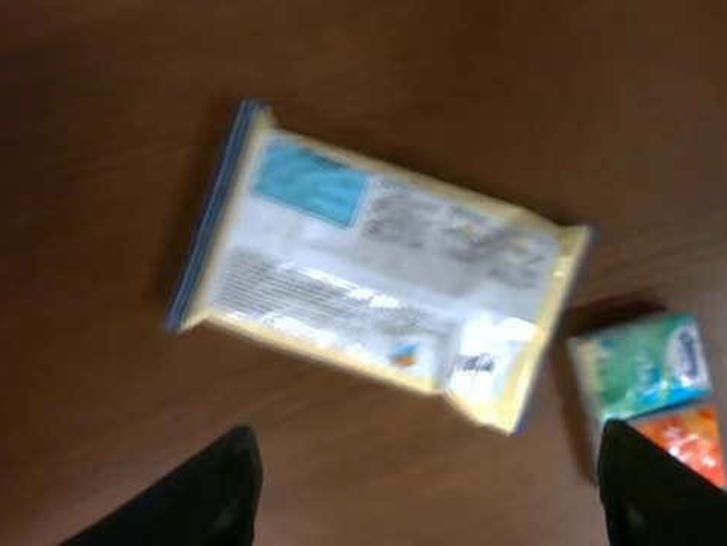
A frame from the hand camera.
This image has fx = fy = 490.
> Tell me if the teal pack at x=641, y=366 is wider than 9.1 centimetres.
No
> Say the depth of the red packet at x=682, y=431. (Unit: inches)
Approx. 11.8 inches
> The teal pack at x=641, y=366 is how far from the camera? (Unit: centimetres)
Approx. 29.4 centimetres
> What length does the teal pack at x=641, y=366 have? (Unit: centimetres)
Approx. 7.6 centimetres
